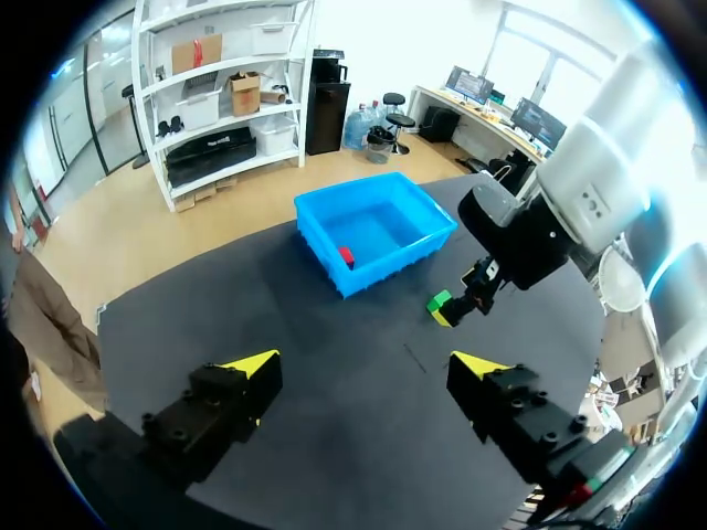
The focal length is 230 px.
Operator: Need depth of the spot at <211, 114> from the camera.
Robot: 93.2 cm
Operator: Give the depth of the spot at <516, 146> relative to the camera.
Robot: 161.2 cm
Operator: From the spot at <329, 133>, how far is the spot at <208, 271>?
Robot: 190.3 cm
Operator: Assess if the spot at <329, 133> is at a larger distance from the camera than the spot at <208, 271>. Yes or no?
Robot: Yes
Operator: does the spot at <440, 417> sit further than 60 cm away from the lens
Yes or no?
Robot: No
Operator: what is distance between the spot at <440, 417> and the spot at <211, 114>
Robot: 166.8 cm
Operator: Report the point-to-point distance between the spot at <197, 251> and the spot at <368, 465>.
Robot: 142.1 cm
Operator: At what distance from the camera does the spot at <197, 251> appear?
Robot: 113.9 cm
